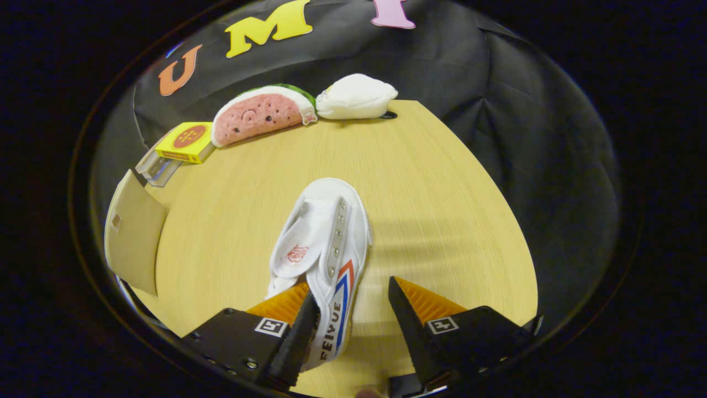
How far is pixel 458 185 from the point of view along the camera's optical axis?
0.239 meters

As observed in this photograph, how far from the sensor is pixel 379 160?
290mm

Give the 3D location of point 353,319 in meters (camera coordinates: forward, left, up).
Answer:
(0.126, 0.005, -0.120)

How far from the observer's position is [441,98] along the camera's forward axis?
22.78 inches

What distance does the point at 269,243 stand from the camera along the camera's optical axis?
18.9 centimetres

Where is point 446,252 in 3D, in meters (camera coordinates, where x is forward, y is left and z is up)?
(0.166, -0.094, -0.062)

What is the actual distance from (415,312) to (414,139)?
0.352 metres

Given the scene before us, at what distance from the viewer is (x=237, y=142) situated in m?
0.387

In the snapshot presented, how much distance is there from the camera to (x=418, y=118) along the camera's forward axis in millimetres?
417

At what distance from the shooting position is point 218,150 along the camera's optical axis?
374 mm

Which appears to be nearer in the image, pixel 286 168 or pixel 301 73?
pixel 286 168

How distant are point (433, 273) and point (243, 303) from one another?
20.6 cm

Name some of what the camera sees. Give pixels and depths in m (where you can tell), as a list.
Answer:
- clear plastic case (157, 169)
- watermelon-slice plush (259, 113): 0.316 m
- tan flat panel (133, 232)
- wooden table (442, 209): 0.209 m
- white plush (357, 97): 0.321 m
- white canvas shoe (325, 237)

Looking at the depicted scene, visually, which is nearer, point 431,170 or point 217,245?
point 217,245

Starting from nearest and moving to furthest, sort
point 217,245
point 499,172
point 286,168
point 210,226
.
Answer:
point 217,245
point 210,226
point 286,168
point 499,172

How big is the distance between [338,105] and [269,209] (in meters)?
0.290

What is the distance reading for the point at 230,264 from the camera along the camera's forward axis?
0.166 m

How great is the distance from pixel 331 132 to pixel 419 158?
8.04 inches
